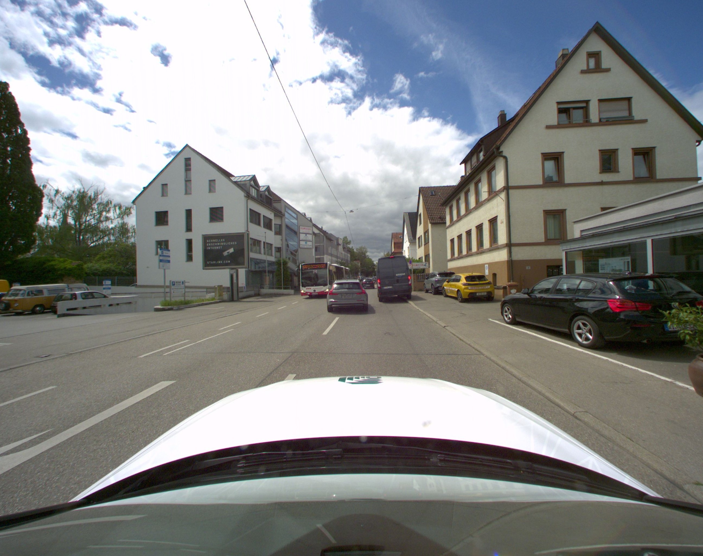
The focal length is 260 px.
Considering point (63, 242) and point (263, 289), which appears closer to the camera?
point (263, 289)

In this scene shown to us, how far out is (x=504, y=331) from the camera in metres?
6.85

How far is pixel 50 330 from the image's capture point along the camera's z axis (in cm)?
929

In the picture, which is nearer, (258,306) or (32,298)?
(258,306)

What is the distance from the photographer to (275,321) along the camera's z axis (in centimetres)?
997

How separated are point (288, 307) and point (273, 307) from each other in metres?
1.57

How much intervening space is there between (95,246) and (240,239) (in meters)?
50.6

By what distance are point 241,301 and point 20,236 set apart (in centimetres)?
3208

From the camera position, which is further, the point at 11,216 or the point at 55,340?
the point at 11,216

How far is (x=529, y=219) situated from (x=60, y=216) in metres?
68.5

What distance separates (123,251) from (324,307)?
46.8 m

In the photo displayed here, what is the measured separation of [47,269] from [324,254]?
1667 inches

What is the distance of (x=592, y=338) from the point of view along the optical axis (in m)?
4.91

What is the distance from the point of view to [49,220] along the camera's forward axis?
4575cm

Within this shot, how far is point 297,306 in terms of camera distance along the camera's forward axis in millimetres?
15743

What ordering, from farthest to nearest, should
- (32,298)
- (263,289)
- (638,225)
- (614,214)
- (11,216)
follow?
(11,216), (263,289), (32,298), (614,214), (638,225)

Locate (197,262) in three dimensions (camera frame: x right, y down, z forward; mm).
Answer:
(-17156, -1477, 28391)

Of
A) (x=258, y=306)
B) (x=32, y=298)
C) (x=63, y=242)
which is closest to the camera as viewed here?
(x=258, y=306)

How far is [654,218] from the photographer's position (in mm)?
6407

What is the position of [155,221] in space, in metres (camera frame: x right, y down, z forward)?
(-22.47, -6.05, 29.35)

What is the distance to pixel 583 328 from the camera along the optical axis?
515 centimetres

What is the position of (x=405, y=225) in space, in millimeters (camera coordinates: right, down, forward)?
(9429, -9643, 50409)

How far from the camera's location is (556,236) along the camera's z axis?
13.5m
